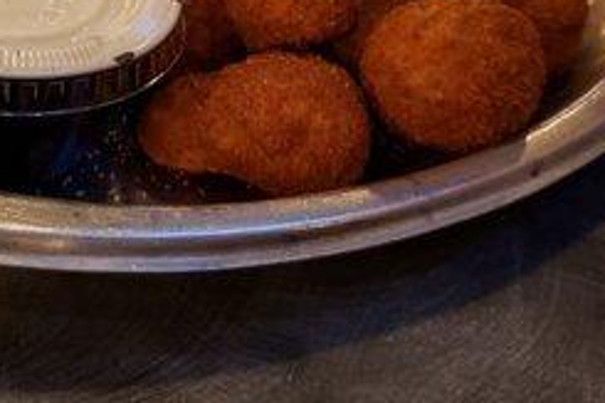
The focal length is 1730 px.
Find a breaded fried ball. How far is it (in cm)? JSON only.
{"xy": [262, 124], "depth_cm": 30.4}
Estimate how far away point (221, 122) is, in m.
0.31
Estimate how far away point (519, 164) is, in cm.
30.1
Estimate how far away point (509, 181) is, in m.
0.30
